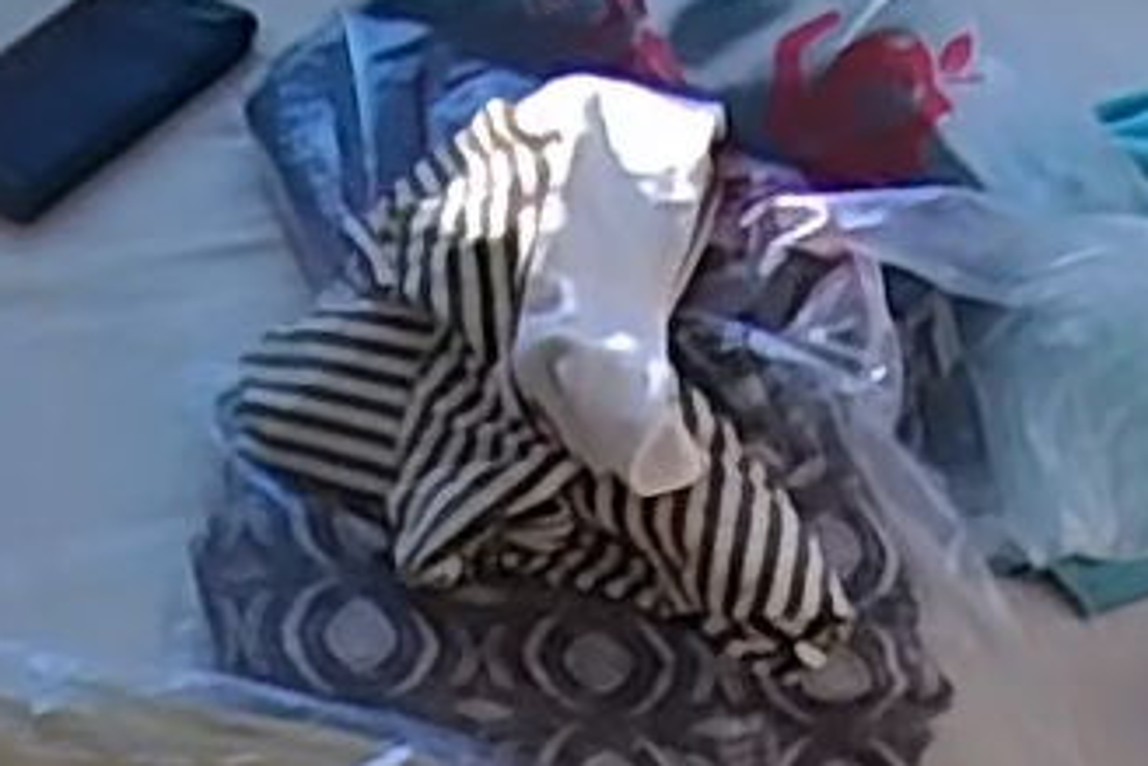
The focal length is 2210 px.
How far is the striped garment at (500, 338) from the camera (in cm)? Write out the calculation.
Edges: (244, 357), (851, 621)
Real span: about 26.9 cm
Span in pixels = sqrt((851 - 244)^2 + (621 - 357)^2) = 662 px
Depth = focal length * real span / span in pixels = 2210 * 26.9 / 662 = 89.8 cm
